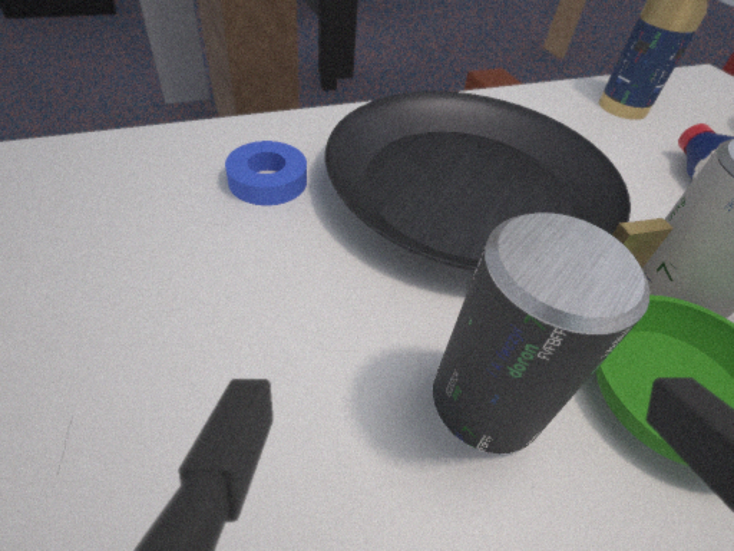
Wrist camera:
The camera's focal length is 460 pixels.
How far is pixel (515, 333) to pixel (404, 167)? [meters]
0.27
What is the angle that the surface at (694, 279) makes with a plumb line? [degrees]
0
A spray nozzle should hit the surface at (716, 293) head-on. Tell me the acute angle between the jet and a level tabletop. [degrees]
0
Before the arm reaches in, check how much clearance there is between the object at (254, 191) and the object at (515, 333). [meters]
0.19
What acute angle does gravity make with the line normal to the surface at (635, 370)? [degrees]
0
